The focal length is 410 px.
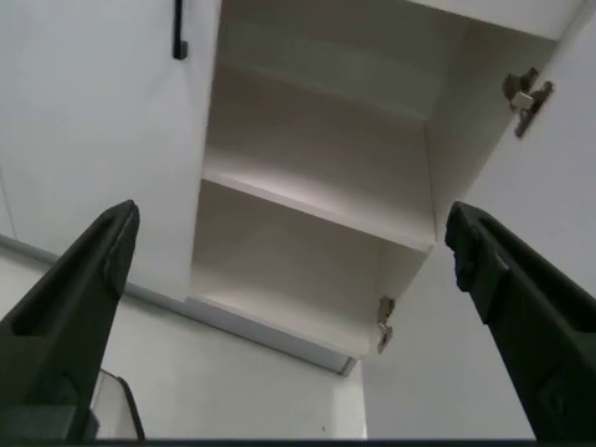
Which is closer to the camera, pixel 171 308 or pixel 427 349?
pixel 427 349

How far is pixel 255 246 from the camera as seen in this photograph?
900 millimetres

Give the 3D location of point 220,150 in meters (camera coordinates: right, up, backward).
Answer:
(-0.133, 0.122, -0.683)

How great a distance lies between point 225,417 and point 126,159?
1.654 ft

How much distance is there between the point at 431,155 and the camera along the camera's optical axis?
813mm

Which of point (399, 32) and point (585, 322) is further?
point (399, 32)

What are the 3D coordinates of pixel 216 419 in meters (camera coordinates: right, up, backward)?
(-0.154, -0.368, -0.749)

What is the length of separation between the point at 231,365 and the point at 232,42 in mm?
734

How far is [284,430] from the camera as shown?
2.491 ft

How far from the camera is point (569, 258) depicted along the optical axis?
35.1cm

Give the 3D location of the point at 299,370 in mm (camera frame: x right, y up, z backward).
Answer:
(1, -310, -853)

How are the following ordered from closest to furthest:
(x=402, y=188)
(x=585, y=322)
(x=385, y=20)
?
(x=585, y=322) → (x=402, y=188) → (x=385, y=20)

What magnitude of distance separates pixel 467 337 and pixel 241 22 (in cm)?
81.0

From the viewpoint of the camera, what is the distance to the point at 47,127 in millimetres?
629

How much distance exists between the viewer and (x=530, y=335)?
0.090m

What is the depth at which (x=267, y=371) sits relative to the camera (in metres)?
0.835

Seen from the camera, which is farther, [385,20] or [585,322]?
[385,20]

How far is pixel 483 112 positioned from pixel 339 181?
235 millimetres

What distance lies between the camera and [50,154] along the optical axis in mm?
661

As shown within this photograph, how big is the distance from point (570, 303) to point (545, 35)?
45.1cm

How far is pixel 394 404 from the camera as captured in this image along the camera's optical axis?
0.602 meters

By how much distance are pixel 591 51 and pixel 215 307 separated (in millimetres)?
709

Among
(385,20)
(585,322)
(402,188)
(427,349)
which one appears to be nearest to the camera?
(585,322)
